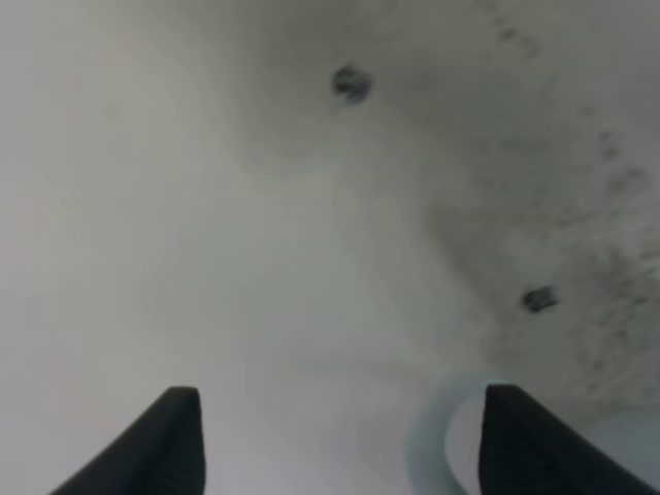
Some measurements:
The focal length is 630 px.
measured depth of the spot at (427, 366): 0.187m
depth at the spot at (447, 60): 0.161m
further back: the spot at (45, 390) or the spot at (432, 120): The spot at (45, 390)
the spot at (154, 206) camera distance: 0.211m
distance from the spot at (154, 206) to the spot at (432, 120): 0.099m
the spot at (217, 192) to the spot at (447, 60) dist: 0.082m
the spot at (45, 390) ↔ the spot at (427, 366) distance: 0.168m
